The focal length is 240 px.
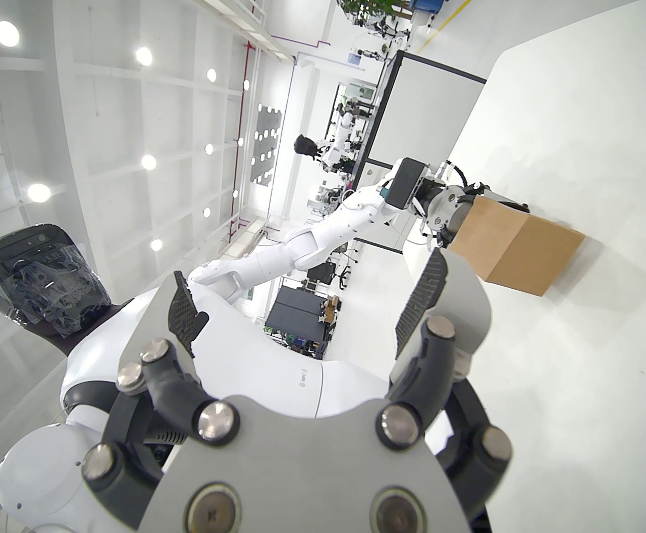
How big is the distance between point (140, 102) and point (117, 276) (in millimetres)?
2797

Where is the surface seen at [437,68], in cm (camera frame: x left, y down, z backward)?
(-43.8, -63.7, -78.1)

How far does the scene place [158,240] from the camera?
464.3 cm

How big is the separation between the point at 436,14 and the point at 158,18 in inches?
171.99

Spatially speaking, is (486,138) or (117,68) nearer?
(486,138)

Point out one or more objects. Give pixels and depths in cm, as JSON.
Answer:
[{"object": "carton", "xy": [515, 248], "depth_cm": 24.2}]

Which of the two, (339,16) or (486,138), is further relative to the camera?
(339,16)

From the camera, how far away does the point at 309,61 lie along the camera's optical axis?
589.9 cm

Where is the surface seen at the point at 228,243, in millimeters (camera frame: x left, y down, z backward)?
(2256, -323, -6713)

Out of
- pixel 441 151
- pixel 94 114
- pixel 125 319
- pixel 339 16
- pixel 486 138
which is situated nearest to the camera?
pixel 125 319

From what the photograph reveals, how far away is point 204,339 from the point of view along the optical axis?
433mm

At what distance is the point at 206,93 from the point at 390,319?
17.554 ft

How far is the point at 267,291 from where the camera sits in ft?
18.357

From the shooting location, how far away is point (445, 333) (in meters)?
0.072

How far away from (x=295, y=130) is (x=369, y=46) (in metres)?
2.549

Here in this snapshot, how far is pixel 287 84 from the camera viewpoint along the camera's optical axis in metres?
6.128

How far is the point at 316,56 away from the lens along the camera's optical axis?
19.070ft

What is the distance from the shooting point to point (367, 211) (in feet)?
1.682
